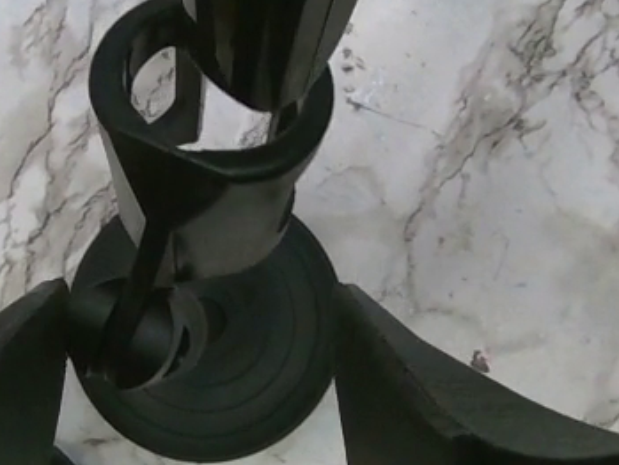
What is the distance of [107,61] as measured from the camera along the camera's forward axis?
4.31 inches

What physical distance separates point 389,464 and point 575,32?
27.9cm

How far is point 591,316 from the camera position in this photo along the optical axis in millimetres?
309

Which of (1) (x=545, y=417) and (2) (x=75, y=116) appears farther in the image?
(2) (x=75, y=116)

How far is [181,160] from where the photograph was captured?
0.104 metres

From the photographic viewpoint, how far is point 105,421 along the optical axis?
281 mm

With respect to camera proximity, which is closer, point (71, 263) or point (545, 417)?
point (545, 417)

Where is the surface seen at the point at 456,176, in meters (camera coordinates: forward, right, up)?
(0.309, 0.063, 0.024)

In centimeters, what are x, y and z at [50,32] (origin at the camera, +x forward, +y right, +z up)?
(29.7, -11.5, 8.9)

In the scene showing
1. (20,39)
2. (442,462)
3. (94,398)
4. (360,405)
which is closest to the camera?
(442,462)

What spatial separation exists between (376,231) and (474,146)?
0.189 feet

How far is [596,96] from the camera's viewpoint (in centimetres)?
32.0

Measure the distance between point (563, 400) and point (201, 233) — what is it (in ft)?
0.763

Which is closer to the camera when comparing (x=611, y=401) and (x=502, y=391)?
(x=502, y=391)

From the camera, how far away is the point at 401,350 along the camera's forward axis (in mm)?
106

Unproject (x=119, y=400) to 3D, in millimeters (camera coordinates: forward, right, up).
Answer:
(273, -76, -67)

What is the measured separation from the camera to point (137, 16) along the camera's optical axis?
4.52 inches

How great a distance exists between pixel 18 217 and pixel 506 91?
220 mm

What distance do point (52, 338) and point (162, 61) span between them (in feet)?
0.654

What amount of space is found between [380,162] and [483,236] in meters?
0.054

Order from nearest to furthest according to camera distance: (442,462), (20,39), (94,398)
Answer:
1. (442,462)
2. (94,398)
3. (20,39)

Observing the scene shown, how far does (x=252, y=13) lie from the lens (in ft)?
0.319

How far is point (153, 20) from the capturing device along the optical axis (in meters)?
0.116
